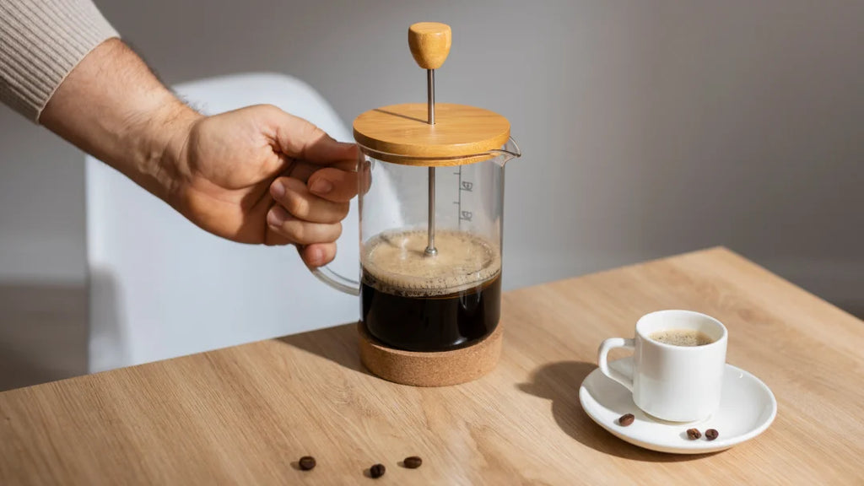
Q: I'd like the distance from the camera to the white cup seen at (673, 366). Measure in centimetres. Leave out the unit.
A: 89.4
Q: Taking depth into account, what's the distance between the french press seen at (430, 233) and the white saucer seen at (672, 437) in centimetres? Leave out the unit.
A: 21.3
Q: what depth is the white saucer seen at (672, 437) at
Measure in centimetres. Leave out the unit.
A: 89.8
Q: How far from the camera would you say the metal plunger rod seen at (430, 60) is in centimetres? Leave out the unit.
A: 94.6
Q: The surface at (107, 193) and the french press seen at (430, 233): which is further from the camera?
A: surface at (107, 193)
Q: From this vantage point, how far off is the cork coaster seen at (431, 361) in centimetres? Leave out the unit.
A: 97.0
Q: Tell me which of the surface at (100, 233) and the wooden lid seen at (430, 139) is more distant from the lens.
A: surface at (100, 233)
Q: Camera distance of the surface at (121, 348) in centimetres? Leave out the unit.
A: 124.3
